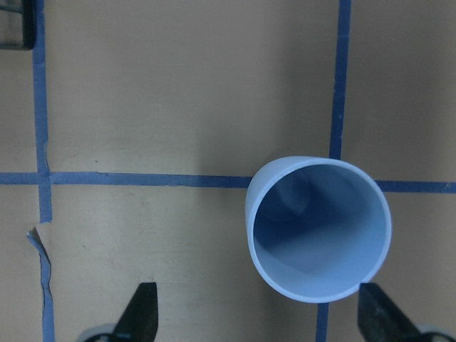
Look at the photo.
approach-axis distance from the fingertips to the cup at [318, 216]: 4.1 inches
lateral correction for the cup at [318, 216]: right
